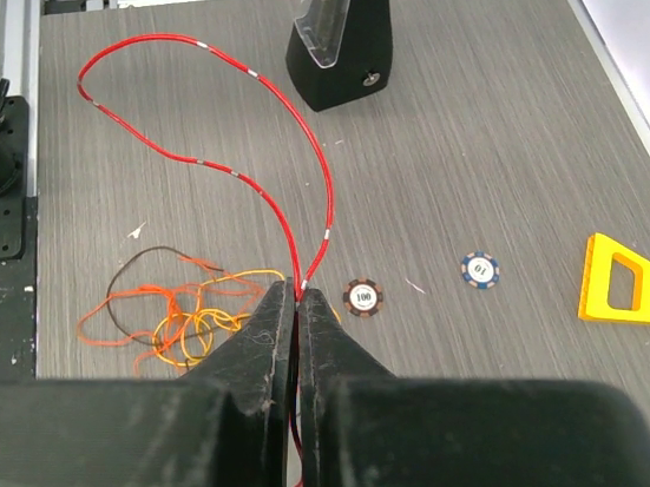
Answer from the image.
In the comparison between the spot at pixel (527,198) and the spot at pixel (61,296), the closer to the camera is the spot at pixel (61,296).
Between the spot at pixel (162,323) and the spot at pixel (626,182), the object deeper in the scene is the spot at pixel (626,182).
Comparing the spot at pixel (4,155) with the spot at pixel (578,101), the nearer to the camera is the spot at pixel (4,155).
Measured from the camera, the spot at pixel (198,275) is 51.3cm away.
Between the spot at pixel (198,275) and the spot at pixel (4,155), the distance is 23.2cm.
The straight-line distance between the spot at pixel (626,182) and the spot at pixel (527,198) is 12.8cm.
